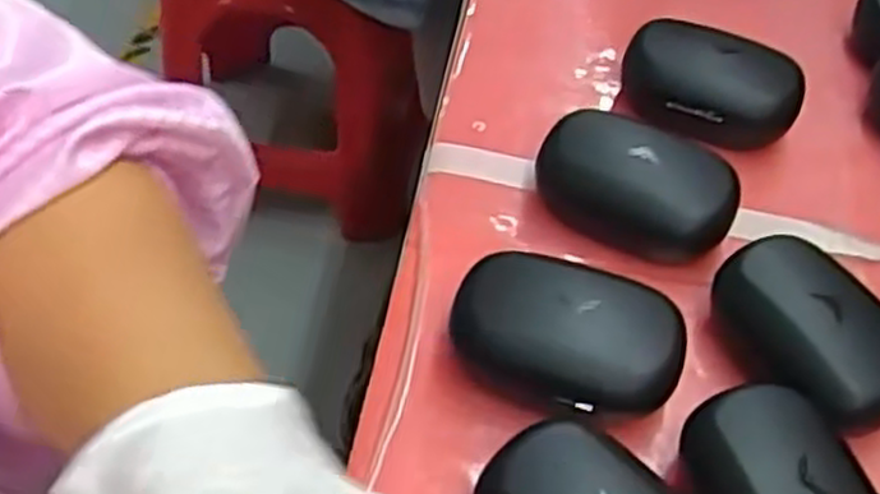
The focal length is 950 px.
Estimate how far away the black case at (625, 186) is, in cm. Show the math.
Edge pixels: (538, 153), (732, 225)
Actual span ≈ 8.9 cm
Span in the image = √((732 − 538)² + (225 − 153)²) = 207 px
Distance from the camera = focal length × actual span / span in the image = 950 × 8.9 / 207 = 40.8 cm
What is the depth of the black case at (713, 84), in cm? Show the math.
Edge pixels: (623, 55), (797, 117)
Actual span ≈ 8.9 cm
Span in the image = √((797 − 623)² + (117 − 55)²) = 185 px
Distance from the camera = focal length × actual span / span in the image = 950 × 8.9 / 185 = 45.7 cm
